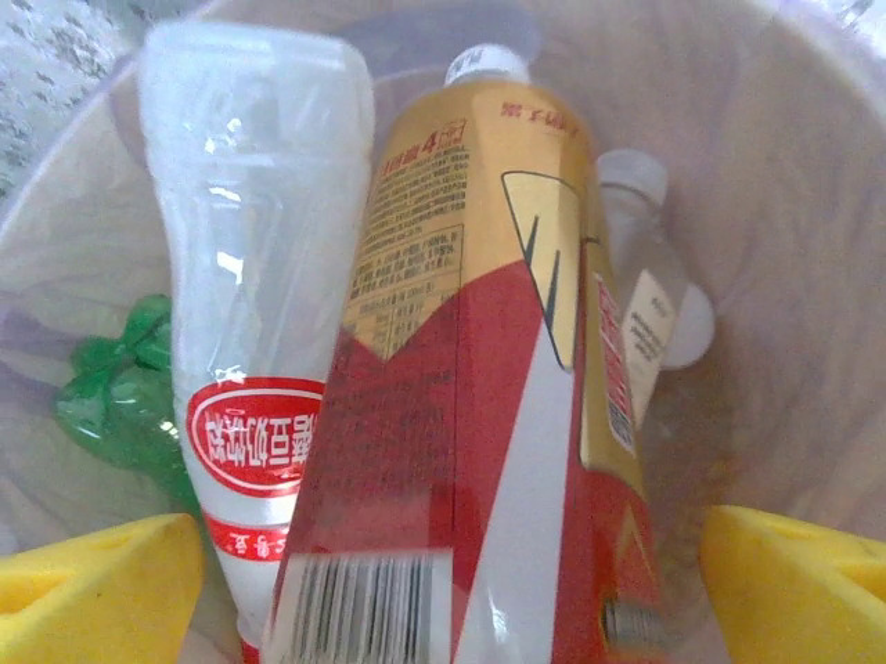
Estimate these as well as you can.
To reach the horizontal middle of the picture, the bin located at x=757, y=103 must slide left.
As viewed by the camera, the white bottle located at x=259, y=123 sits, relative to the gripper fingers, on the left.
